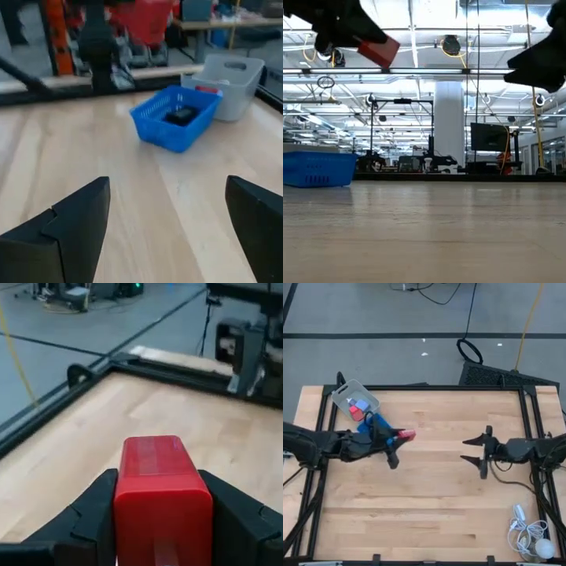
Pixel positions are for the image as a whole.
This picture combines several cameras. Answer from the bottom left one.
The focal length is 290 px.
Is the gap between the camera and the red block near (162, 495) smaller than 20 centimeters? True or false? True.
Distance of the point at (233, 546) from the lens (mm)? Approx. 74 millimeters.
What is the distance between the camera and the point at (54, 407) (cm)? Approx. 56.0 centimeters.
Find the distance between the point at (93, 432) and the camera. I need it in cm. Approx. 51.9 centimeters.
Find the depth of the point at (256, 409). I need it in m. Approx. 0.587 meters.
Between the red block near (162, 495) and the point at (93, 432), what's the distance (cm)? Approx. 44.8 centimeters.
